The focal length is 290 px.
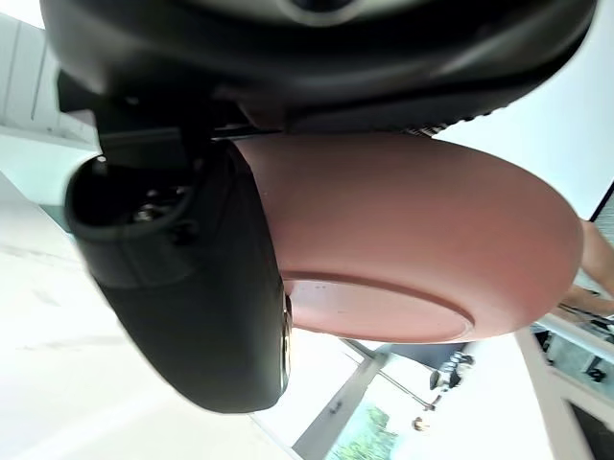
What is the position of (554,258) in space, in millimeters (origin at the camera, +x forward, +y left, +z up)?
(88, -74, -7)

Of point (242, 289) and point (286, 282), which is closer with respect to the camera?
point (242, 289)

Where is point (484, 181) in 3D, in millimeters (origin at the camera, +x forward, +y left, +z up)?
(79, -47, 15)

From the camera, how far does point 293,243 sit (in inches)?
3.11

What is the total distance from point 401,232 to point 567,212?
0.056 metres

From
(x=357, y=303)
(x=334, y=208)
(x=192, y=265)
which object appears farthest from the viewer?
(x=357, y=303)

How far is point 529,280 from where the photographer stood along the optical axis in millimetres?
89

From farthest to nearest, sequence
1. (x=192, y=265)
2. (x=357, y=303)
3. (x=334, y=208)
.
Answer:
(x=357, y=303)
(x=334, y=208)
(x=192, y=265)

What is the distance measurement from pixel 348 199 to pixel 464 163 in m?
0.033

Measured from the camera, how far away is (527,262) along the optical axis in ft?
0.281

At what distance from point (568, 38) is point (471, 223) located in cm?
4.5

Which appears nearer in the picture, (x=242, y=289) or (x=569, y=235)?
(x=242, y=289)

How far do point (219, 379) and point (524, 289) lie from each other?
9.4 cm

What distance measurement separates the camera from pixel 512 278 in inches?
3.43

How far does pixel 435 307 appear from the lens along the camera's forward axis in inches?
3.65

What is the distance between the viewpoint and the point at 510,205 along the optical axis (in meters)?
0.080

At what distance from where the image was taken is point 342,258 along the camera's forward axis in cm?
8.1

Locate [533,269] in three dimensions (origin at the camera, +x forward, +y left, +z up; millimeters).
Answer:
(87, -67, -10)

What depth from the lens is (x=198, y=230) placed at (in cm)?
5.1

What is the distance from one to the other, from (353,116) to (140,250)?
45 mm

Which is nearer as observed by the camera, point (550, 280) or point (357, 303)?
point (550, 280)

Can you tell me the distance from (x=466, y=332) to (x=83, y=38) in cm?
13.3

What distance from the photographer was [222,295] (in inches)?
2.33
